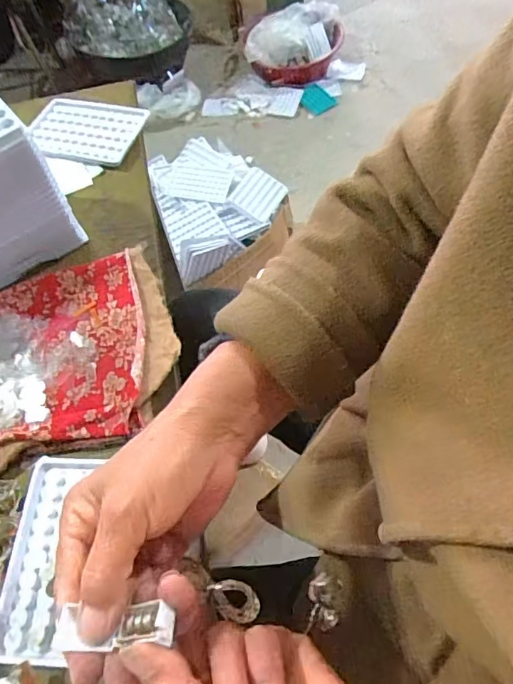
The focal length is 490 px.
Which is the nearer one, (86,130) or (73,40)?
(86,130)

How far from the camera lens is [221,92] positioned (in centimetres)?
175.7

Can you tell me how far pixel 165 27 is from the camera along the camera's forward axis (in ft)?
5.43

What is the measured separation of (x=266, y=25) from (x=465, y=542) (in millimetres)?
1736

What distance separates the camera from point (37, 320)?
42.9 cm

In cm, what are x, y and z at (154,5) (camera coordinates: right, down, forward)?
(-34.9, -115.8, 168.7)

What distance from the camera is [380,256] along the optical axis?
0.30 m

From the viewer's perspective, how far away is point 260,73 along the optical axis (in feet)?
5.50

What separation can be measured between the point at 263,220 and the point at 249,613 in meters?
0.87

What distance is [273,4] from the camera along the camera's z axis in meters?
2.05

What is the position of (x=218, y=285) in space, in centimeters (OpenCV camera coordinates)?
(-7.9, -11.7, 101.6)

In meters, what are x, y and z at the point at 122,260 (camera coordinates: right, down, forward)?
(-0.122, -0.074, 0.447)

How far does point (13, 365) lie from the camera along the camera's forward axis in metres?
0.41

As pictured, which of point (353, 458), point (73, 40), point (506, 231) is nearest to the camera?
point (506, 231)

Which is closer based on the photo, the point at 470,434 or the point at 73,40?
the point at 470,434

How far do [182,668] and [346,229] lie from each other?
0.808 feet

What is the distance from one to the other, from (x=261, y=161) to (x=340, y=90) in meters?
0.42

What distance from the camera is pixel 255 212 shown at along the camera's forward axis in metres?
1.02

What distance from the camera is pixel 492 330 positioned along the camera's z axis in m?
0.20

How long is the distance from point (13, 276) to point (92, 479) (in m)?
0.28

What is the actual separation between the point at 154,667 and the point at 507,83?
301mm

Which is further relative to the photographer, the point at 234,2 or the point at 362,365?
the point at 234,2

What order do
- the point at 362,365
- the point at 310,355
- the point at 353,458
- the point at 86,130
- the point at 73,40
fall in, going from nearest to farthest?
the point at 310,355
the point at 362,365
the point at 353,458
the point at 86,130
the point at 73,40
